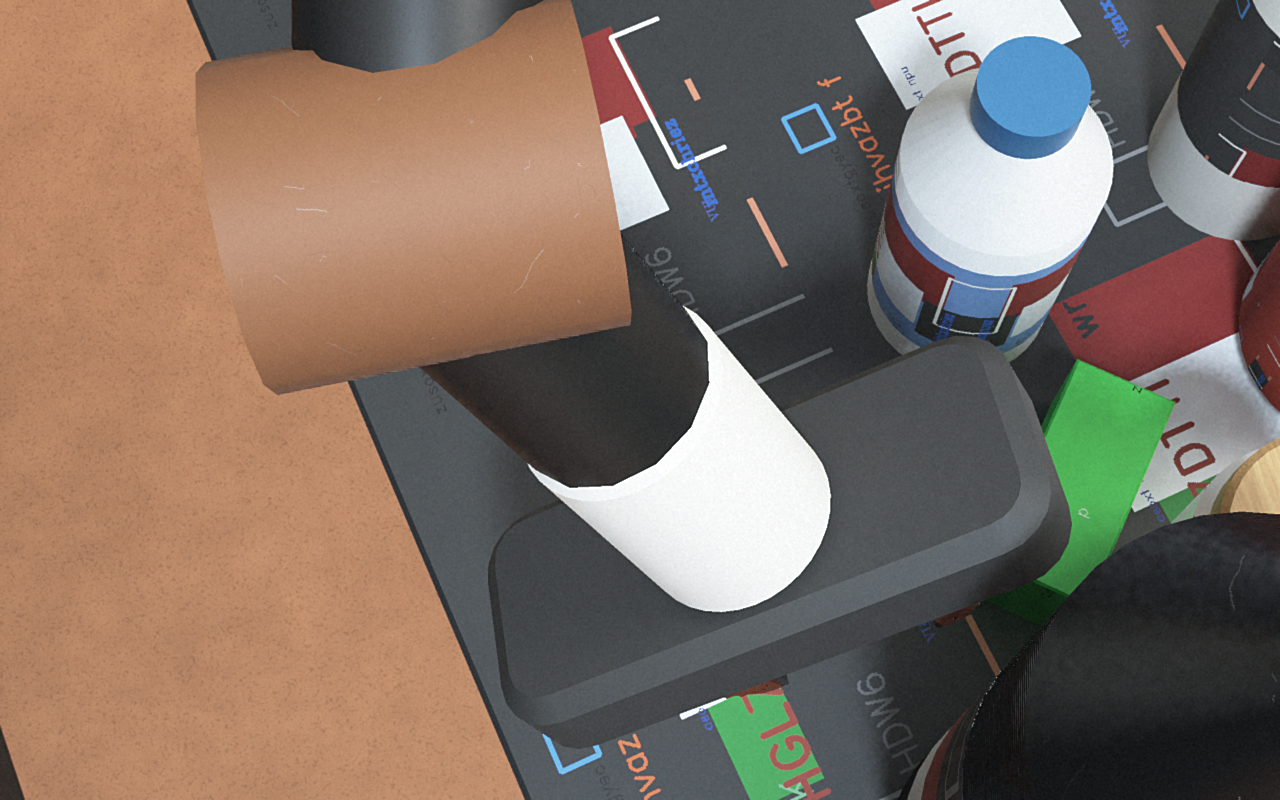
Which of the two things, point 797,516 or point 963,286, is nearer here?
point 797,516

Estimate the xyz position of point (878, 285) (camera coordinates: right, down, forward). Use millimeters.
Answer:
(77, -37, 582)

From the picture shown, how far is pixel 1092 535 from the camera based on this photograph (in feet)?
1.757

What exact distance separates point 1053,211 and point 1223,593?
8.49 inches

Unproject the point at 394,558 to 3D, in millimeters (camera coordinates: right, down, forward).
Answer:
(-189, 122, 1389)

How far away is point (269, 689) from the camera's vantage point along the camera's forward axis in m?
1.358

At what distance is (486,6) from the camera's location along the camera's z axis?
28.6cm

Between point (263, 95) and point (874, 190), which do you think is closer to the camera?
point (263, 95)

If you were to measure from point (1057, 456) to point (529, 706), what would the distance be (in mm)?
208

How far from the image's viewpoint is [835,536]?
39.3cm

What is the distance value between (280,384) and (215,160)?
4.0cm

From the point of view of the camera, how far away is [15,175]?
1505 mm

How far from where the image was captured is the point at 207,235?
1483 mm

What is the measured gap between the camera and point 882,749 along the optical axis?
55.7 centimetres

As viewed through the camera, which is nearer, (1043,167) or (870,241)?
(1043,167)

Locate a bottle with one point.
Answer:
[990,200]

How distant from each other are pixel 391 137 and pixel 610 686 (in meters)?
0.167

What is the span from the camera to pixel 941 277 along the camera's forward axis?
1.745 feet
